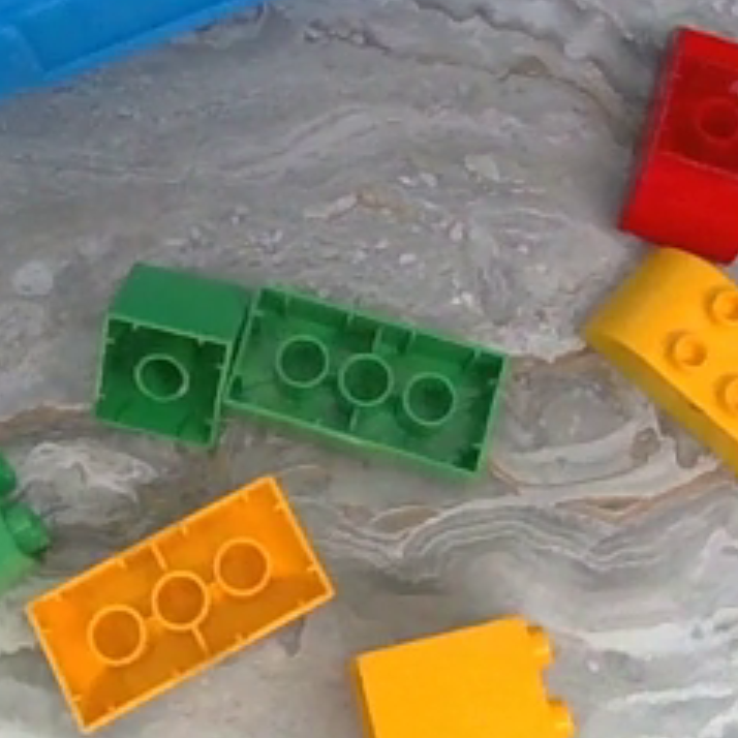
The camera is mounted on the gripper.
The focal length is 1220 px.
**In image coordinates where y increases downward, which object has the smaller y value: the small green brick at (175, 348) or the orange three-stud brick at (181, 600)?**
the small green brick

**Imagine a barrier running down the left edge of the frame. Which would be nearer to it sideways, the orange square brick at (460, 708) or the small green brick at (175, 348)?**
the small green brick

**For someone standing behind the camera and looking the same way, is the rounded yellow-orange brick at (714, 370) to their right or left?**
right

**Which of the longer green brick at (364, 382) or the orange three-stud brick at (181, 600) could be slid right, as the camera sees it, without getting any closer to the other?**
the longer green brick

**To grab the orange square brick at (460, 708) from the side while staying clear of the small green brick at (175, 348), approach from its right or left side, camera's view?**
right

**Which of the orange square brick at (460, 708) or the longer green brick at (364, 382) survives longer if the picture is cropped upward from its bottom?**
the longer green brick

